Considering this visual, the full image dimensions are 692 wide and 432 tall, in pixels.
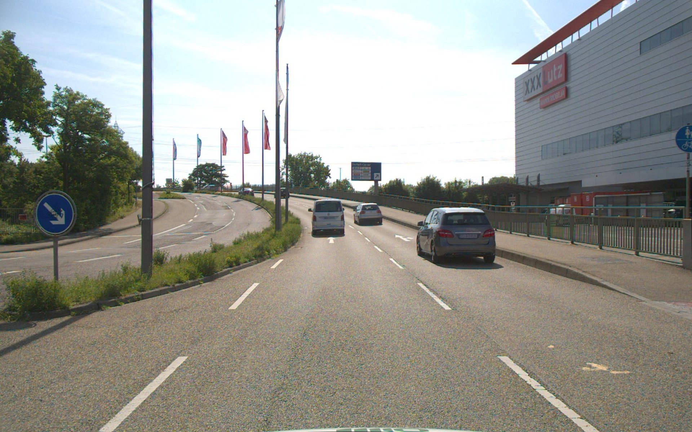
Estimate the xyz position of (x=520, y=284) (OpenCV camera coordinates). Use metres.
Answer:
(3.23, 1.31, 11.14)

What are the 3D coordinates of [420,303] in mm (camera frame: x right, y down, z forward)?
(1084, 1369, 9177)

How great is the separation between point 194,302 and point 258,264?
5.48 metres

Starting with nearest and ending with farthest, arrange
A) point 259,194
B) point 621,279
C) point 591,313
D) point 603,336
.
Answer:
point 603,336
point 591,313
point 621,279
point 259,194

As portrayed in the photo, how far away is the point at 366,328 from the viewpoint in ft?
23.8

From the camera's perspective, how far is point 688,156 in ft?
216

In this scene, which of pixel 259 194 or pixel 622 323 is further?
pixel 259 194

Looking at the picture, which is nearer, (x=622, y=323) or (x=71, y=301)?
(x=622, y=323)

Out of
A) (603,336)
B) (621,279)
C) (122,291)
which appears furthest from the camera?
(621,279)

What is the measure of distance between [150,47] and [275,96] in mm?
15983

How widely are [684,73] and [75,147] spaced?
63719 mm

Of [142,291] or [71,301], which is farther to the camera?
[142,291]

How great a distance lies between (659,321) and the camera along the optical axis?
25.6ft

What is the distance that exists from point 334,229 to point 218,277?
2190 cm

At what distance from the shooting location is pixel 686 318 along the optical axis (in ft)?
26.3

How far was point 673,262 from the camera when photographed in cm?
1298

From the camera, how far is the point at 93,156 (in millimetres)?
43257

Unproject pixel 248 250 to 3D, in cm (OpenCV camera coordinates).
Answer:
(-292, 102, 1652)

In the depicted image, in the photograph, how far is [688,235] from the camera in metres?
12.8

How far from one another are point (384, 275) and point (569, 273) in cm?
409

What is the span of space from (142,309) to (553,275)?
841cm

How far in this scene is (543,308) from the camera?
8.70 metres

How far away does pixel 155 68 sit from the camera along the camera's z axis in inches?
458
